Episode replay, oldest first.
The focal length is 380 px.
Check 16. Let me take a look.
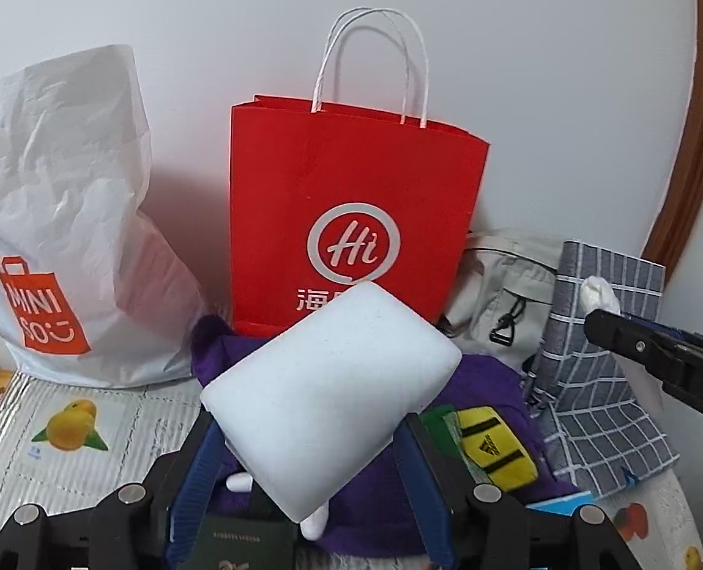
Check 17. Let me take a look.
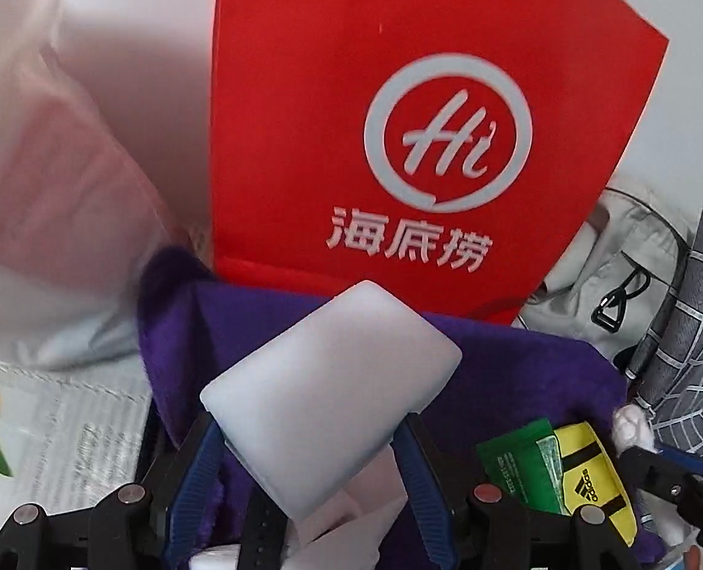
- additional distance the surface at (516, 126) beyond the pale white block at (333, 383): 4.8 centimetres
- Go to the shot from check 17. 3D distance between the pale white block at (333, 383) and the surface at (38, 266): 13.5 centimetres
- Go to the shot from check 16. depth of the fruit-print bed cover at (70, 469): 23.9 centimetres
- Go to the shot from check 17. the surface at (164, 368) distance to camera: 17.6 centimetres
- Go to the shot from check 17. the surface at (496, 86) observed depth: 14.7 centimetres
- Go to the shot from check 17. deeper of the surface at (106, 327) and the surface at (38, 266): the surface at (106, 327)
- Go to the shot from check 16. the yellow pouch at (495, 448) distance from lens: 33.1 centimetres
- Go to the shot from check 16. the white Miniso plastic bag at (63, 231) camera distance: 20.7 centimetres
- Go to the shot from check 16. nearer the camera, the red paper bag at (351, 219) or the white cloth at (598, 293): the white cloth
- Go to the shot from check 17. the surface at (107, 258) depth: 16.5 centimetres
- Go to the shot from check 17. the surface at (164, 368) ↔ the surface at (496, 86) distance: 21.6 centimetres
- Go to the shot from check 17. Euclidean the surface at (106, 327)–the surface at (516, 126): 24.3 centimetres
